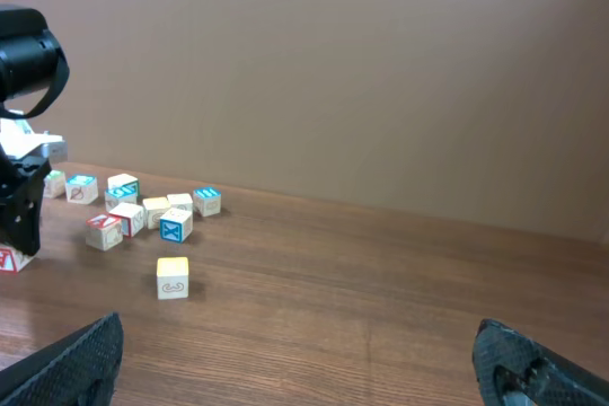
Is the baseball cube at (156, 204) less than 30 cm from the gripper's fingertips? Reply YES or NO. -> NO
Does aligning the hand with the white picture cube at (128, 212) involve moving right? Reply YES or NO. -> NO
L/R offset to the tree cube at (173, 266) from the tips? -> 12.8 cm left
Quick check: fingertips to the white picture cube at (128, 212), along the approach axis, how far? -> 33.1 cm
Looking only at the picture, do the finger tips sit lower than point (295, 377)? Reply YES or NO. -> NO
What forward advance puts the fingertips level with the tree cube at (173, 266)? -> 23.4 cm
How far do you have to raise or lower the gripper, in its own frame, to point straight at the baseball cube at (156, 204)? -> 13.1 cm down
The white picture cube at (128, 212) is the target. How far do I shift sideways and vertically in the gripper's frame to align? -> 21.3 cm left and 12.8 cm down
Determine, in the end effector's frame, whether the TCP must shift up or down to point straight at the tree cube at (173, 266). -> down
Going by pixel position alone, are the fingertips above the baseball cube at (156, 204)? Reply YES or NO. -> NO
